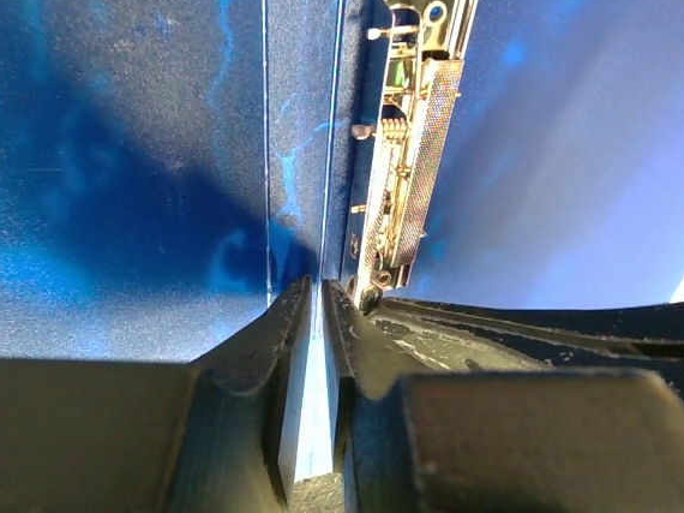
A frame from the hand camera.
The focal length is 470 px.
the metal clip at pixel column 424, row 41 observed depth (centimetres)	11.7
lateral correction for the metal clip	right
